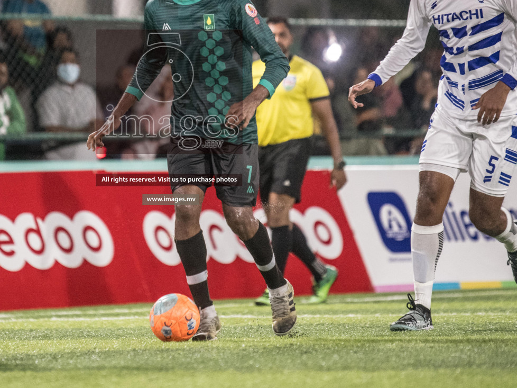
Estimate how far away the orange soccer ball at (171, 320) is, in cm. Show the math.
Opposite edges: (149, 317), (200, 317)
True span ≈ 30.2 cm
Span in pixels = 200 - 149 = 51 px
Focal length ≈ 2010 px
Distance from the camera = focal length * true span / span in pixels = 2010 * 30.2 / 51 = 1190.2 cm
